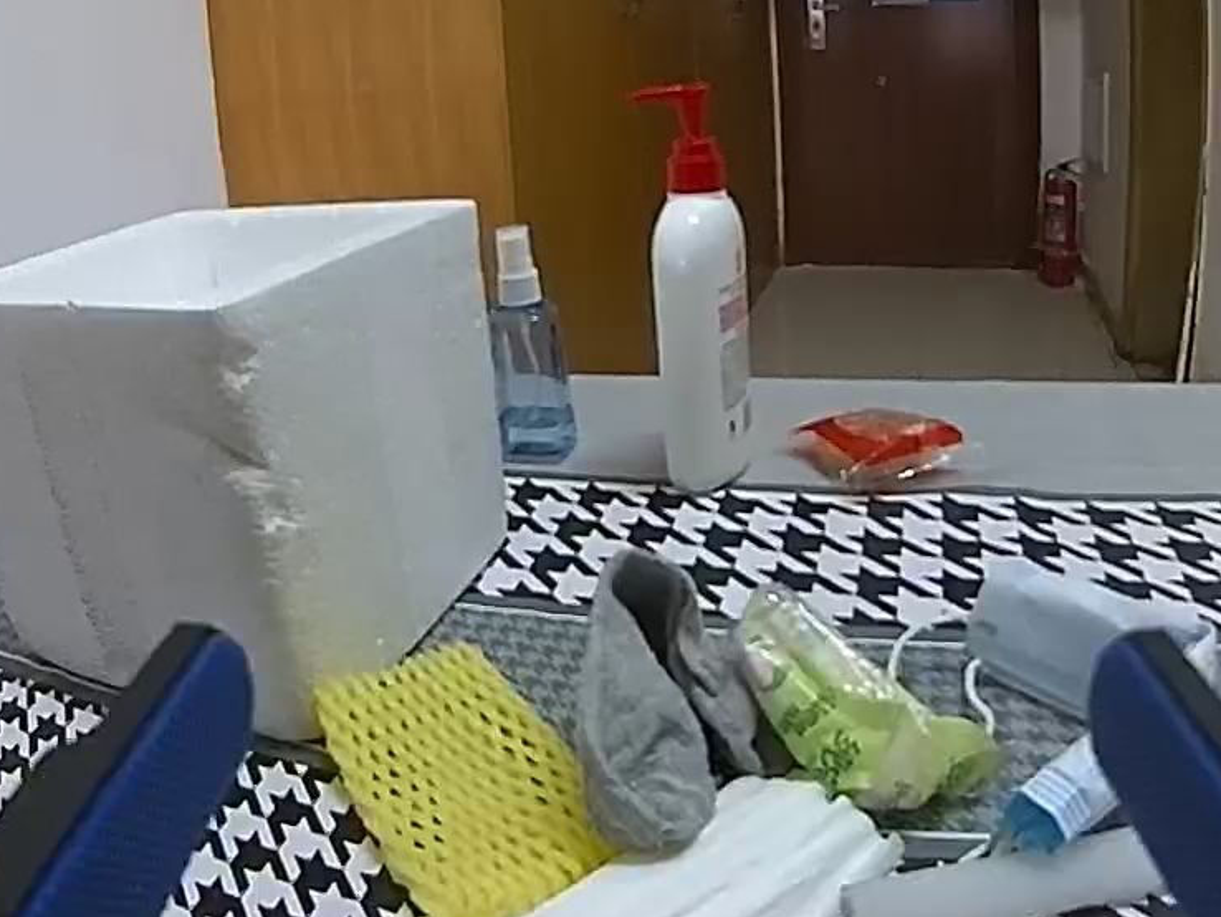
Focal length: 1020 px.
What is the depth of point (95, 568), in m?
0.325
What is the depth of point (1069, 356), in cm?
288.4
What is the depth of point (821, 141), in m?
3.936
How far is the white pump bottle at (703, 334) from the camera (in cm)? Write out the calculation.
Real size ≈ 19.9 cm
Edges: (684, 84), (716, 486)
Size in the image = sqrt((716 - 684)^2 + (486 - 84)^2) = 403 px
Distance from the camera = focal length * real size / size in the image = 1020 * 19.9 / 403 = 50.4 cm
